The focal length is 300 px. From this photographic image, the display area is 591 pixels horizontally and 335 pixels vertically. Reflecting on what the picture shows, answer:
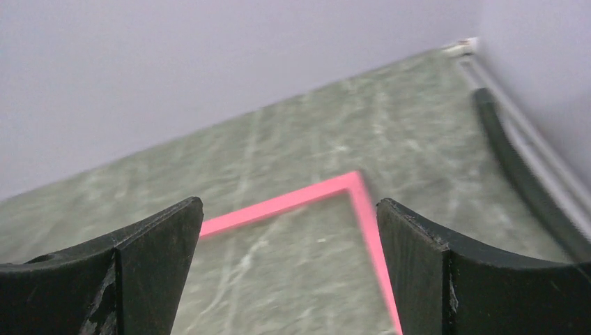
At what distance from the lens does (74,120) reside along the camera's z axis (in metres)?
0.51

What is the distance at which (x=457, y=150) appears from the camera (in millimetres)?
390

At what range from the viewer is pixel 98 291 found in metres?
0.07

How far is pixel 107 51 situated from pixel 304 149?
312 millimetres

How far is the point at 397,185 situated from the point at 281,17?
0.28 metres

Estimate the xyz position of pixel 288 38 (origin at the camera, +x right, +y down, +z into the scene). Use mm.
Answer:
(-18, -191, 451)

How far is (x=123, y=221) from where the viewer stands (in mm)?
496

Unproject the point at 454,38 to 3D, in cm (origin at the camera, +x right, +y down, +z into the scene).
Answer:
(25.2, -21.0, 49.2)

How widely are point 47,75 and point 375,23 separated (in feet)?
1.60

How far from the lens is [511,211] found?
333mm

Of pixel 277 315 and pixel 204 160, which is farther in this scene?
pixel 204 160

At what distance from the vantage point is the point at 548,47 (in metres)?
0.35

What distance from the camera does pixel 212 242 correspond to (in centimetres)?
42.5

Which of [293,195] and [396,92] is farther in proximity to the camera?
[396,92]

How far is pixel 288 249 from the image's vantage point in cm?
38.7

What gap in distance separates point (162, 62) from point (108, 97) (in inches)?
4.58

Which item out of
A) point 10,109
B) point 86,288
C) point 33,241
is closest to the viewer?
point 86,288

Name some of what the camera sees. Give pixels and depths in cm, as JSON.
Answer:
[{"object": "black hose", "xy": [523, 167], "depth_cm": 32.9}]
